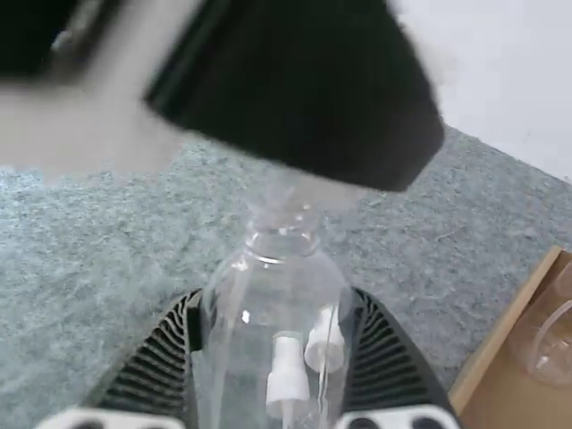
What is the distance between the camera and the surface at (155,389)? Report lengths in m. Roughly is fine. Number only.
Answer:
0.08
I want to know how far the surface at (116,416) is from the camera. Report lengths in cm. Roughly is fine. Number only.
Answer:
7
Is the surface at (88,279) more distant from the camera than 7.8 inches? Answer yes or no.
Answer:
yes
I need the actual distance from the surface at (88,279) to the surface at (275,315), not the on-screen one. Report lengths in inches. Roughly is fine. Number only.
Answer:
7
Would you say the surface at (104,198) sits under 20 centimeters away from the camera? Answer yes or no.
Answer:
no
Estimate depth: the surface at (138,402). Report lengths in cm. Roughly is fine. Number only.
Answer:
8
